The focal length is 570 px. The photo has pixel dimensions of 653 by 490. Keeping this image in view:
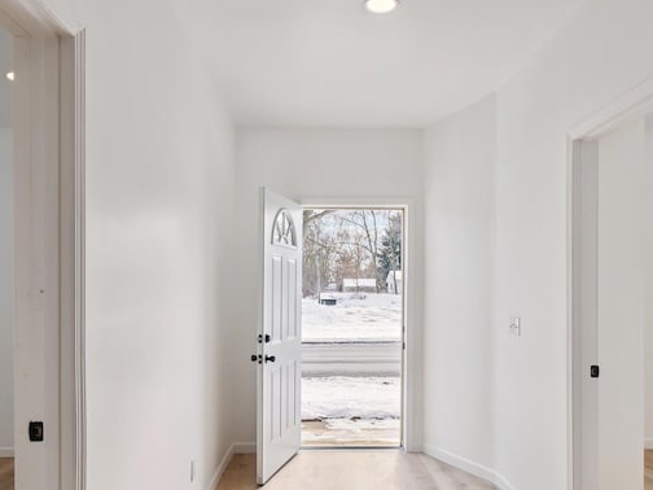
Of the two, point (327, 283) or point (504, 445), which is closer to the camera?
point (504, 445)

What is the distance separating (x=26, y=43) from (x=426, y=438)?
3.96 m

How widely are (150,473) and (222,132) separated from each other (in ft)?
8.08

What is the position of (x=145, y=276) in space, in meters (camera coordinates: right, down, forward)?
(-0.70, 0.12, 2.22)

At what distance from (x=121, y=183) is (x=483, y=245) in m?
2.73

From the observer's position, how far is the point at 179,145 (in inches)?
111

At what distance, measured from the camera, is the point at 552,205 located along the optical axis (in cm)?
296

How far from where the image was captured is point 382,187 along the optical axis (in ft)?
15.5

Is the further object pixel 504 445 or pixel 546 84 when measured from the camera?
pixel 504 445

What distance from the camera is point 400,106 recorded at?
4147 millimetres

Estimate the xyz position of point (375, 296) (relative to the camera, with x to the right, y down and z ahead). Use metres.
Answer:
(0.67, 0.71, 7.97)

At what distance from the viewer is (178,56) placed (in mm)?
2747

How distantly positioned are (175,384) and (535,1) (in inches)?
94.2

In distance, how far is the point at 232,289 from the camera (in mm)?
4550

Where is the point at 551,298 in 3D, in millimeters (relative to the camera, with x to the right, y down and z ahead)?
(1159, 278, 2963)

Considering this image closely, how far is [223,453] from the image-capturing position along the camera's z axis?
4.13 meters

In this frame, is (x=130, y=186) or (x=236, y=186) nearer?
(x=130, y=186)

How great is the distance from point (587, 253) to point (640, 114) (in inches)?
27.9

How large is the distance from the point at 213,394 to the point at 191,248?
46.1 inches

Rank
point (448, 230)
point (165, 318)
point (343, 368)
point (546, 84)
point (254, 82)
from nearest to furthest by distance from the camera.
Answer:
point (165, 318), point (546, 84), point (254, 82), point (448, 230), point (343, 368)

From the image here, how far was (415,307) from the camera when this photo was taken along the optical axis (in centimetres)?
461

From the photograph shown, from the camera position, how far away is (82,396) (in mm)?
1554

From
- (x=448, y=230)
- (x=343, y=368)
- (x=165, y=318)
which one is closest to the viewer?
(x=165, y=318)
